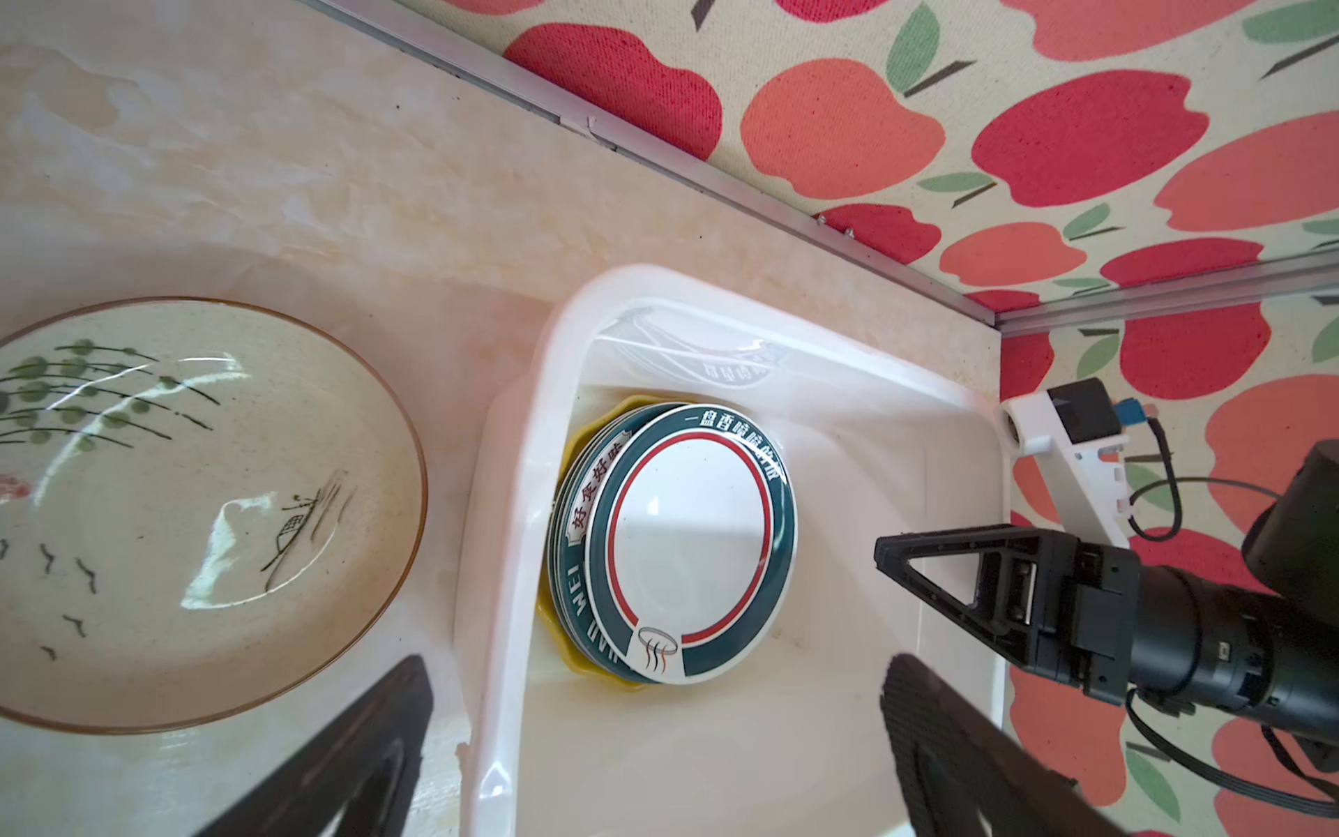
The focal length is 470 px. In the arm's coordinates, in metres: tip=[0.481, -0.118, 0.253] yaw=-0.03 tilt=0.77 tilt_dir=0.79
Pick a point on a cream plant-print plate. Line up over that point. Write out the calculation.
Cream plant-print plate: pixel (216, 478)
Spot straight below the gripper: (453, 519)
Offset right in the image ≈ -0.110 m
Offset up in the image ≈ 0.030 m
Image right, in the arm's axes = (cos(yaw), sin(yaw)) = (cos(-0.03), sin(-0.03)) = (1.000, -0.030)
Image up, in the arm's axes = (-sin(yaw), cos(yaw)) = (0.030, 1.000)
Move = offset right · image right + offset up · image up = -0.110 · (1.000, -0.030) + 0.030 · (0.030, 1.000) = (-0.109, 0.033) m
Goal = tip + move = (0.481, -0.118) + (-0.109, 0.033) = (0.372, -0.085) m
Length of the move = √((-0.109)² + 0.033²) = 0.114 m
Lined up to begin with (within 0.02 m)? 0.114 ≥ 0.02, so no
